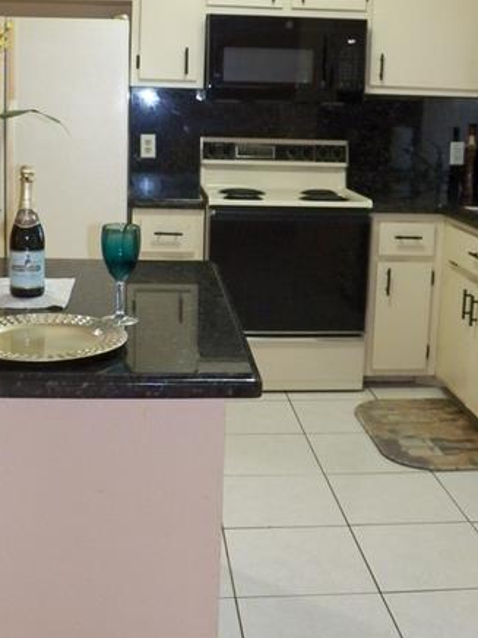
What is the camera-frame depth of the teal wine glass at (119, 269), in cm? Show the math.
Edges: (122, 223), (122, 326)
Physical span parallel to the image plane ≈ 22.0 cm
Span in pixels = 326 - 223 = 103 px
Focal length ≈ 910 px
Depth = focal length · physical span / span in pixels = 910 · 22.0 / 103 = 194.4 cm
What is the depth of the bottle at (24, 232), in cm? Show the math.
Edges: (27, 167), (26, 299)
Physical span parallel to the image plane ≈ 32.1 cm
Span in pixels = √((27 - 26)² + (299 - 167)²) = 132 px
Depth = focal length · physical span / span in pixels = 910 · 32.1 / 132 = 221.3 cm
